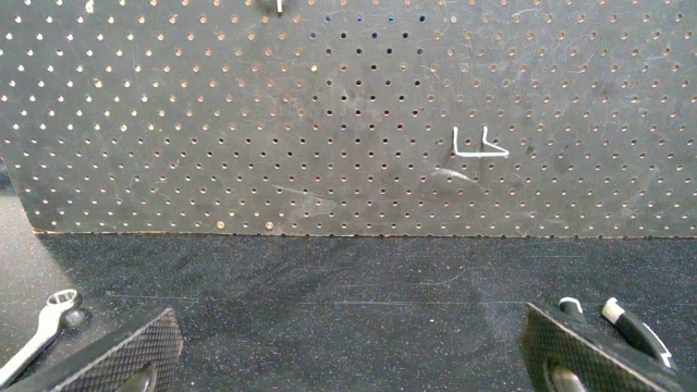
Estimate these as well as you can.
the wrench left/right from fingers = Left 10 inches.
the wrench distance along gripper axis = 5 inches.
